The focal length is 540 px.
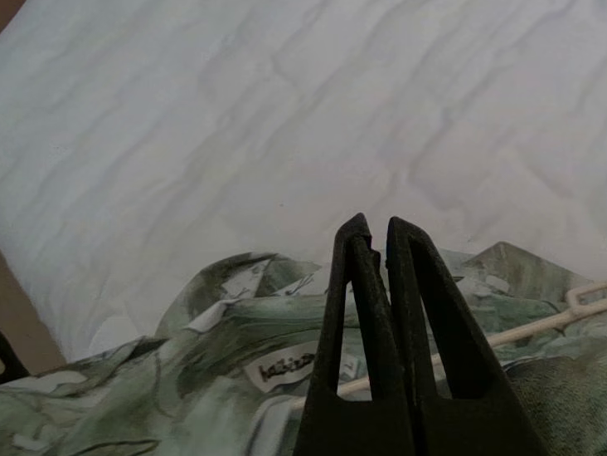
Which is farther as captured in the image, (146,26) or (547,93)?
(146,26)

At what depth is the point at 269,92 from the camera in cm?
53.9

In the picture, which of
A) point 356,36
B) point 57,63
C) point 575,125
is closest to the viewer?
point 575,125

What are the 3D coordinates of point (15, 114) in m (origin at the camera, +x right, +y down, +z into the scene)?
(-0.361, -0.142, 0.700)

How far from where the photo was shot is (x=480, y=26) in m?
0.455

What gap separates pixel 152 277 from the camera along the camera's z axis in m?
0.535

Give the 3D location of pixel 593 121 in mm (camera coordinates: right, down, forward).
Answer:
(216, -79, 386)

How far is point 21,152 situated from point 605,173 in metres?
0.639

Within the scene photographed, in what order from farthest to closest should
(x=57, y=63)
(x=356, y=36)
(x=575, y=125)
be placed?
(x=57, y=63) → (x=356, y=36) → (x=575, y=125)

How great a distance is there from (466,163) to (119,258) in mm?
357

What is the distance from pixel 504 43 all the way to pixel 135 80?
404mm

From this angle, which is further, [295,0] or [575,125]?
[295,0]

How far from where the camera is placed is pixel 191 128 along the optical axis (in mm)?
571

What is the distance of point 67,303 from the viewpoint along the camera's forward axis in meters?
0.578

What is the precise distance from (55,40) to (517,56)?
1.873ft

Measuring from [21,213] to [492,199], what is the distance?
0.535 meters

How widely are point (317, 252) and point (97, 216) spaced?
0.884 ft

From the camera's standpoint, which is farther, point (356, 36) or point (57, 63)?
point (57, 63)

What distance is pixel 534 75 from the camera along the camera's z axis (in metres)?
0.418

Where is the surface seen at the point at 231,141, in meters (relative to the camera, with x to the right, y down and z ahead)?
(-0.071, -0.085, 0.542)

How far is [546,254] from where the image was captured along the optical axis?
1.229ft

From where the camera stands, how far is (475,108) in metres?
0.433

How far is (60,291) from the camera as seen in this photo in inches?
23.17
